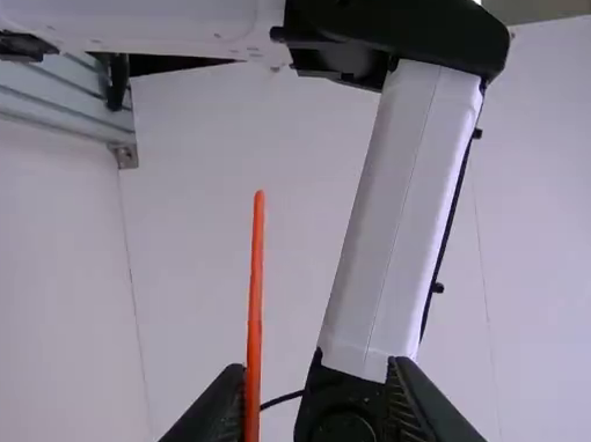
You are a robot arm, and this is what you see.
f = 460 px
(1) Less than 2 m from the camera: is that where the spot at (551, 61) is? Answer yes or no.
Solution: Yes
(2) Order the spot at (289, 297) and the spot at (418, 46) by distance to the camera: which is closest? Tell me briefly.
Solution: I'd say the spot at (418, 46).
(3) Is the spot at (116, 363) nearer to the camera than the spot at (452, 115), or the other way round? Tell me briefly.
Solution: The spot at (452, 115) is nearer the lens.
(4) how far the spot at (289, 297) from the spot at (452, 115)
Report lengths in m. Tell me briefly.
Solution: I'd say 0.580 m.
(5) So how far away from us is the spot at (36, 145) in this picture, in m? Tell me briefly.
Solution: It's roughly 0.603 m from the lens.
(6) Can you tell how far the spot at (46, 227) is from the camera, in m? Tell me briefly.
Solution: Roughly 0.607 m.
